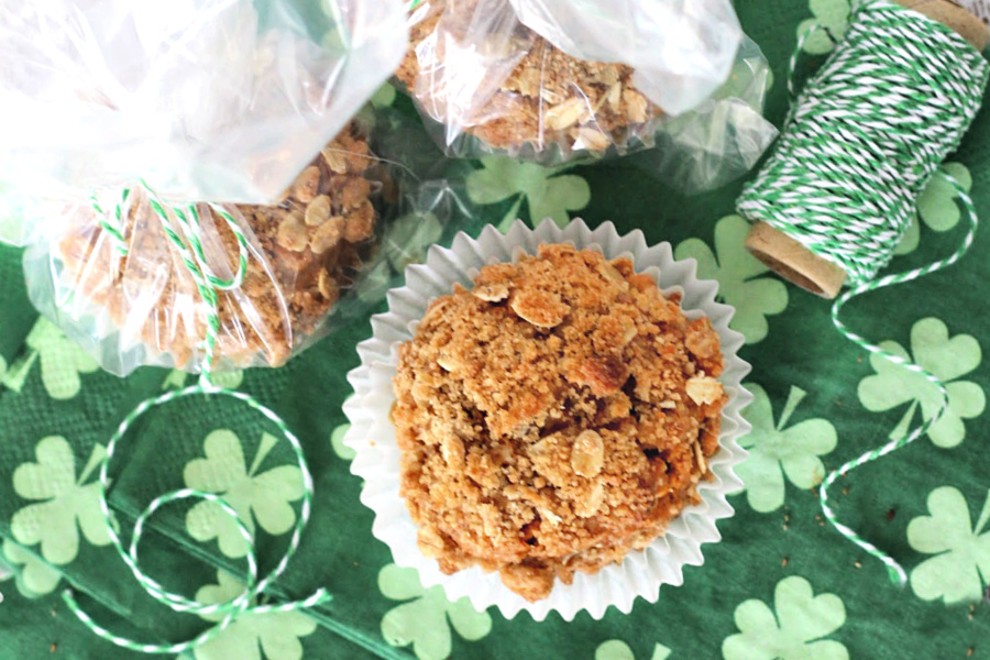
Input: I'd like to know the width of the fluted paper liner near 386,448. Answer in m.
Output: 0.081 metres
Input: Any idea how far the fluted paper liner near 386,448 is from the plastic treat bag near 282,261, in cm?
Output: 4.3 centimetres
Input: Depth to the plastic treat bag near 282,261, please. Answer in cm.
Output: 21.8 centimetres
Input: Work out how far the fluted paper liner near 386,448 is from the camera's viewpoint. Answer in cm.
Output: 23.2 centimetres
